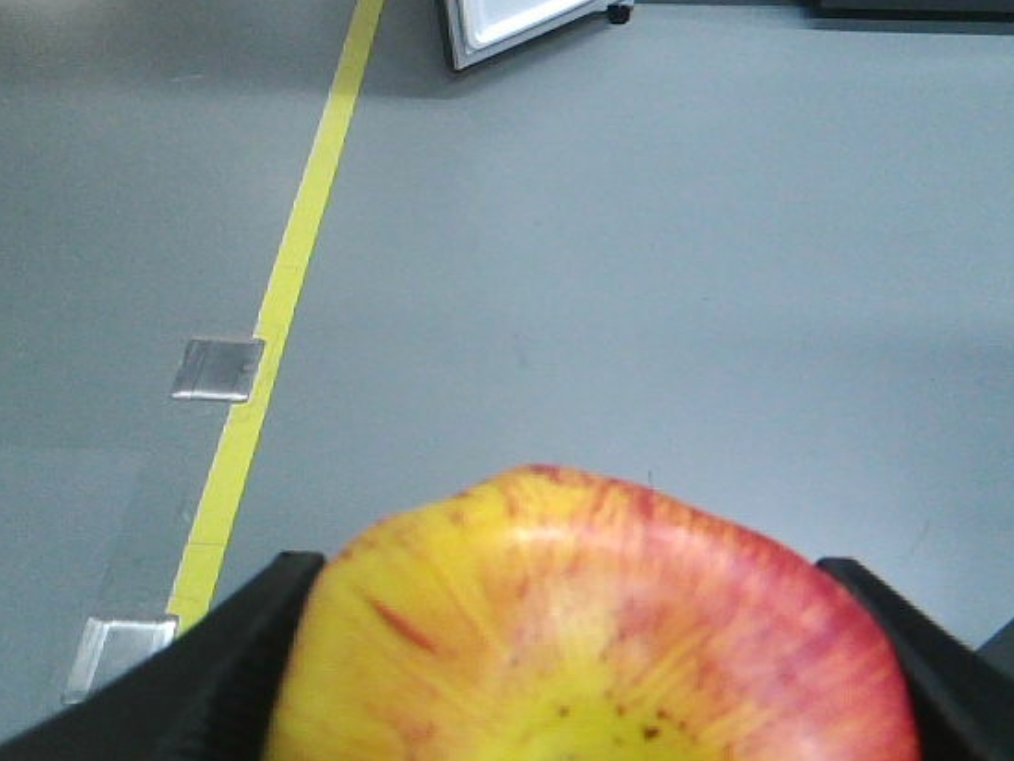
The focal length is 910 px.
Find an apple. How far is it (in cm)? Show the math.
Pixel: (556, 667)
Edge pixels: (289, 665), (896, 665)
Size in pixels = 896 - 289 = 607 px
Actual size: about 6.5 cm
Depth = focal length * actual size / size in pixels = 910 * 6.5 / 607 = 9.7 cm
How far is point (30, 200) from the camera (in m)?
1.643
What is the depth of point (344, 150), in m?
1.692
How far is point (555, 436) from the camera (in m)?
1.338
